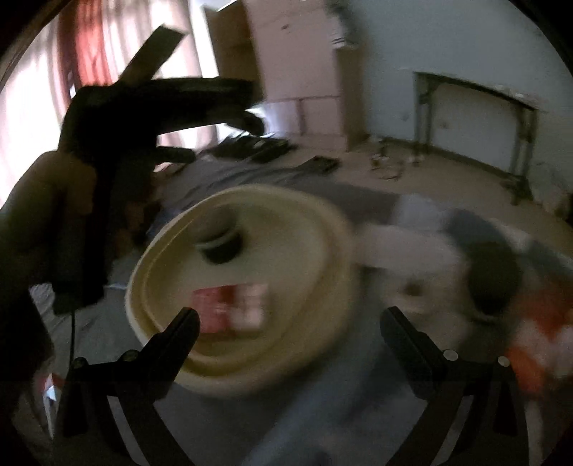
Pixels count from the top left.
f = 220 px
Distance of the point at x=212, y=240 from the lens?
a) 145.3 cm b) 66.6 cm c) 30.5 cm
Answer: c
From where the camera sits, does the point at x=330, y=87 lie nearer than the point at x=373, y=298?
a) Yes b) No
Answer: b
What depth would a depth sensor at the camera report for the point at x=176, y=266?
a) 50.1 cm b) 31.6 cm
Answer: b
